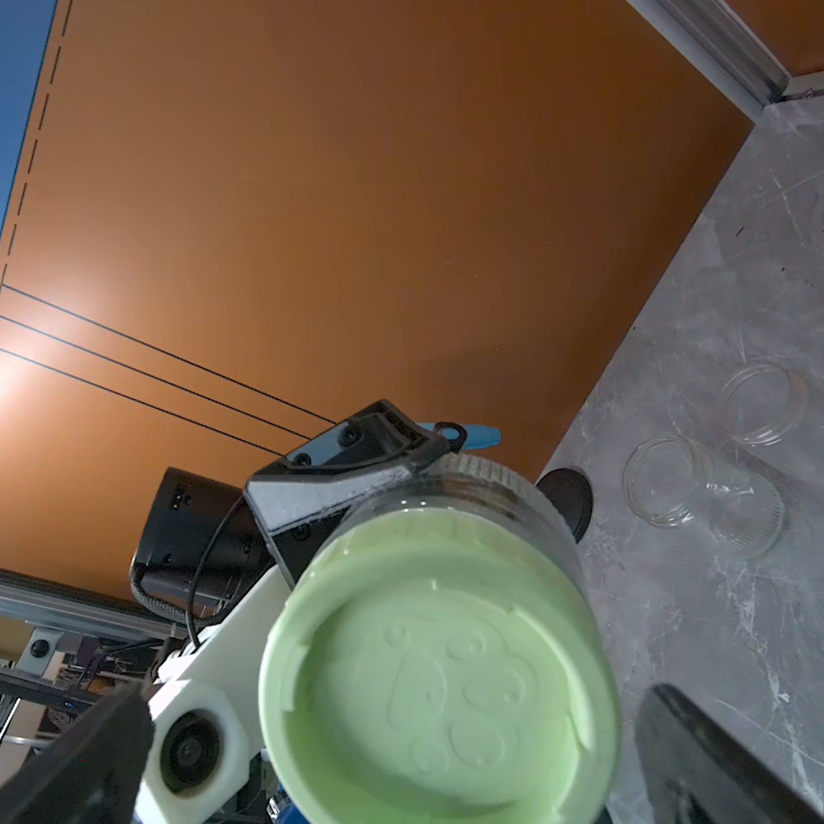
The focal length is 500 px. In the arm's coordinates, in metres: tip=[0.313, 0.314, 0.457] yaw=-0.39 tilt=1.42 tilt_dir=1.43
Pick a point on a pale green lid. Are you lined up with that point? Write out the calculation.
Pale green lid: pixel (439, 696)
Where the gripper would land if it went straight down: (533, 747)
Offset right in the image ≈ -0.009 m
Offset up in the image ≈ 0.009 m
Image right, in the arm's axes = (cos(yaw), sin(yaw)) = (cos(-0.39), sin(-0.39)) = (0.925, -0.380)
Image up, in the arm's axes = (-sin(yaw), cos(yaw)) = (0.380, 0.925)
Move = offset right × image right + offset up × image up = -0.009 × (0.925, -0.380) + 0.009 × (0.380, 0.925) = (-0.005, 0.012) m
New position = tip + move = (0.313, 0.314) + (-0.005, 0.012) = (0.308, 0.326) m
Length of the move = √((-0.005)² + 0.012²) = 0.013 m
Lined up (within 0.02 m)? 0.013 < 0.02, so yes
